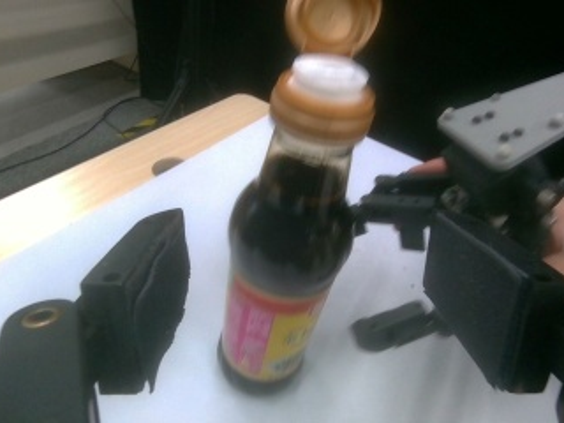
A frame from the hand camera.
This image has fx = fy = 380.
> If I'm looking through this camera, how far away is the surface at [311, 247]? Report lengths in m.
In this image, the depth of the surface at [311, 247] is roughly 0.177 m.
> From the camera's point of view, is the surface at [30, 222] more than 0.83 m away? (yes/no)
no
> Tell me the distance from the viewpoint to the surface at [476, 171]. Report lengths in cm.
The surface at [476, 171] lies at roughly 20.5 cm from the camera.
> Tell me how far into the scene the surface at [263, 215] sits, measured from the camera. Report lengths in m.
Seen from the camera, the surface at [263, 215] lies at a depth of 0.178 m.
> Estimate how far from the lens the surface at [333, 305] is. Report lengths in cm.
The surface at [333, 305] sits 35.6 cm from the camera.
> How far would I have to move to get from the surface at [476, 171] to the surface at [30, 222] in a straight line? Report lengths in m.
The actual distance between the surface at [476, 171] and the surface at [30, 222] is close to 0.415 m.
